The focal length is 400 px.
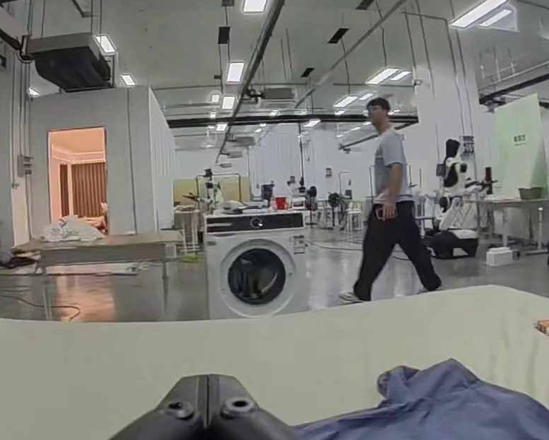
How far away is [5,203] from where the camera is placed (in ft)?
18.744

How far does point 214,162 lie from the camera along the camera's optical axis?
874.5 cm

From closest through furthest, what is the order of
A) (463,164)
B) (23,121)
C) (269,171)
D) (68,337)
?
(68,337) → (463,164) → (23,121) → (269,171)

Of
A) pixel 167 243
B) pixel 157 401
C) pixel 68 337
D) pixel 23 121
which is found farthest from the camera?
pixel 23 121

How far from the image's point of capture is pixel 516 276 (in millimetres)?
3821

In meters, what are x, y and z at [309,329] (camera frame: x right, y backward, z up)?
(0.104, -1.112, -0.308)

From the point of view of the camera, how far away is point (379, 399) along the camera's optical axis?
69.0cm

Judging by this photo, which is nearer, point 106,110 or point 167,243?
point 167,243

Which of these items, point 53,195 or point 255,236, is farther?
point 53,195

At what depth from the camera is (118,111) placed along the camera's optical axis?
22.313 ft

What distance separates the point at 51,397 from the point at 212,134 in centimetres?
847.5

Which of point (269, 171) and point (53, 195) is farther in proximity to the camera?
point (269, 171)

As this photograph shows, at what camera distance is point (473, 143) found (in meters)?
7.190

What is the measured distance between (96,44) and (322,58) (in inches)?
222.69

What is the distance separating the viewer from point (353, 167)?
909.9 centimetres

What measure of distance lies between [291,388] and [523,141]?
581.9 centimetres

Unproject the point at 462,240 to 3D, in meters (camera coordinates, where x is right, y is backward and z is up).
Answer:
(2.493, -4.976, -0.279)

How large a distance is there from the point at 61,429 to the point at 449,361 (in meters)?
0.725

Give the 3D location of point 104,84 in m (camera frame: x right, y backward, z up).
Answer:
(-3.109, -6.703, 2.551)

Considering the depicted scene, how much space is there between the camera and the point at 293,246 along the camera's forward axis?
2.398 meters

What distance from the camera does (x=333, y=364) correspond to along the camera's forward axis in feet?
2.834

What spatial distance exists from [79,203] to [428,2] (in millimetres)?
8076

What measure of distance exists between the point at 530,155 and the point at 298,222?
4439 millimetres
